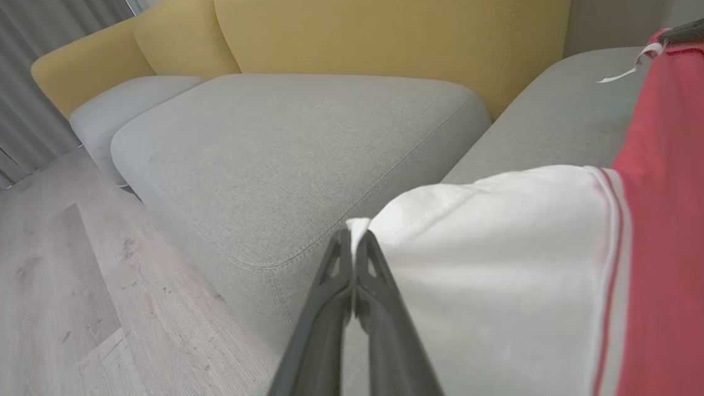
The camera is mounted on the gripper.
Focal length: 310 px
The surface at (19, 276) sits 1151mm from the camera.
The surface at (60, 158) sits 2361mm from the camera.
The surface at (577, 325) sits 173mm from the camera.
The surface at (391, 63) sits 735mm from the camera.
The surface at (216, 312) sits 754mm from the camera.
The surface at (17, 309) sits 987mm from the camera.
